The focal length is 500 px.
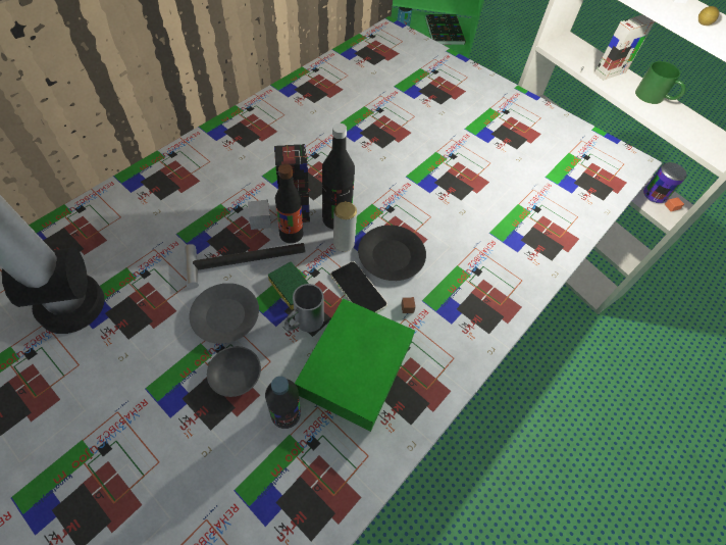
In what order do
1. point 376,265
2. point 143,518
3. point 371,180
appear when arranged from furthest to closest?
point 371,180 → point 376,265 → point 143,518

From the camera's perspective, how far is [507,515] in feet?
5.005

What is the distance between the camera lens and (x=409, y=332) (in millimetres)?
1064

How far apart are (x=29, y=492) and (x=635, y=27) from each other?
1.791m

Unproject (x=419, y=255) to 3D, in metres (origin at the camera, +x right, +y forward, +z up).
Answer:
(0.140, 1.235, 0.042)

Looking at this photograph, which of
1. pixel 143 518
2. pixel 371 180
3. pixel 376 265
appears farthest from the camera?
pixel 371 180

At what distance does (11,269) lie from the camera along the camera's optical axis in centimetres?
89.6

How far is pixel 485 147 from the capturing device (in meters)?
1.482

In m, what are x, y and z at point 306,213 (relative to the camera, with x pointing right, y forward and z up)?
(-0.143, 1.258, 0.149)

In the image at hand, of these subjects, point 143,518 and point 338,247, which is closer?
point 143,518

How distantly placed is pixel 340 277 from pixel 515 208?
52.8cm

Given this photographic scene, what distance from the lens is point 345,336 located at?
3.441 ft

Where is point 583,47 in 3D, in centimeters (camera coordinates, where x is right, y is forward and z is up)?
(70.4, 159.2, 71.7)

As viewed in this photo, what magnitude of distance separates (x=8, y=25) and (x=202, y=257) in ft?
1.941

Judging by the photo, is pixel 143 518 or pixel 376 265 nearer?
pixel 143 518

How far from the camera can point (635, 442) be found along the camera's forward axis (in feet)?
5.489

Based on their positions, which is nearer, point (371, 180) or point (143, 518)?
point (143, 518)

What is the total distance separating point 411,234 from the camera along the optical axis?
4.156 ft

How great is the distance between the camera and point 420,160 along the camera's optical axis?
4.708 feet

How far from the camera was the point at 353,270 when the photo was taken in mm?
1204

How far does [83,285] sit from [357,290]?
1.948ft

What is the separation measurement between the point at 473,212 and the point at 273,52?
784 mm

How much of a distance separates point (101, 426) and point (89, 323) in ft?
0.774
